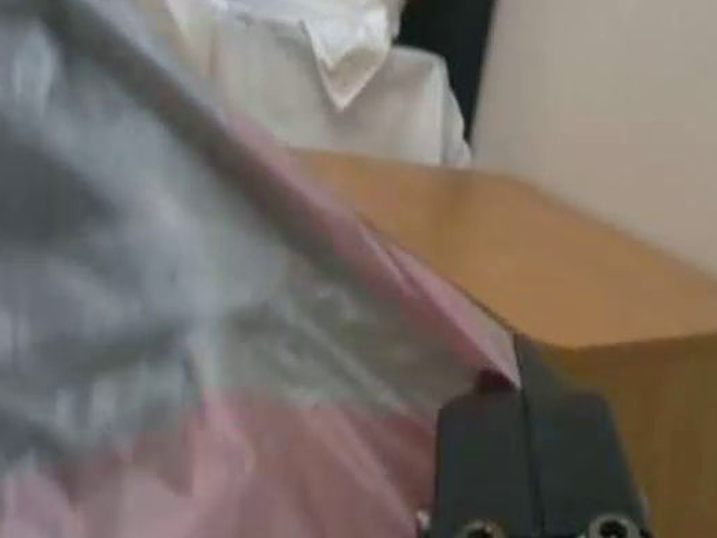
Does the camera see the point at (549, 264) at a greater distance than the point at (522, 307)? (Y/N)
Y
What's the range from the camera to the point at (359, 39)? Round it.
78 centimetres
I'm wondering how far the point at (324, 63) is from the point at (522, 307). Round it.
42 centimetres
Distance of the point at (622, 3) from camera < 160 centimetres? (Y/N)
Y
Let me know the depth of the point at (398, 21). Round it.
86 centimetres
Depth to the point at (509, 123), please. Round it.
88 centimetres
The point at (622, 3) to the point at (398, 21), how far? Round it.
28 centimetres
Say the depth of the point at (324, 63). Round it.
77 centimetres
